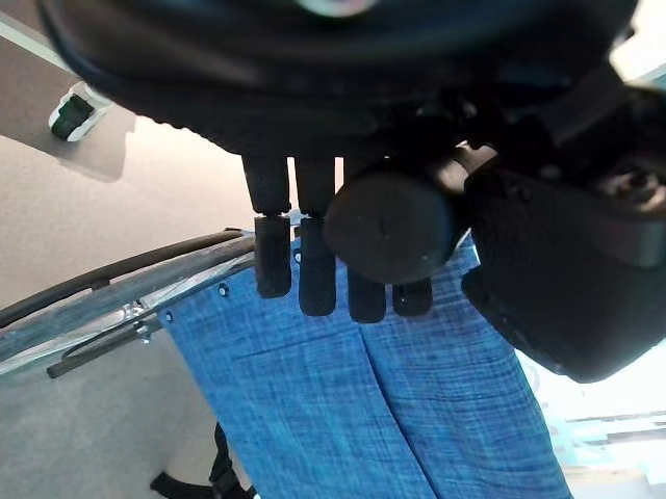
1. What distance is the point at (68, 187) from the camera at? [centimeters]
69 centimeters.
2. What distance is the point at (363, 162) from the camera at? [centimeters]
9 centimeters.
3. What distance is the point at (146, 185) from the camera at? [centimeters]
84 centimeters.
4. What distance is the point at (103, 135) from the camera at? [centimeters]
77 centimeters.
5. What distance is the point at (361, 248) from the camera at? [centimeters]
8 centimeters.
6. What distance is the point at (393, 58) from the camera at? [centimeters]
5 centimeters.
